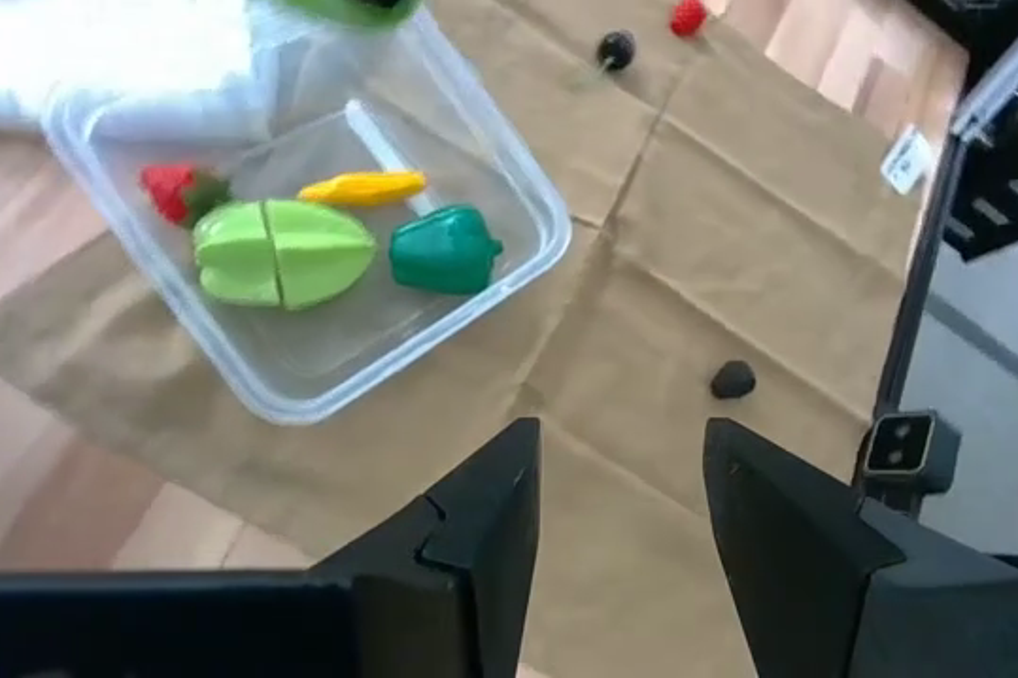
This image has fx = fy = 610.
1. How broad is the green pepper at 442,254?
approx. 5.8 centimeters
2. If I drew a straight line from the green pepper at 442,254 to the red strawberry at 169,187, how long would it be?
approx. 12.6 centimeters
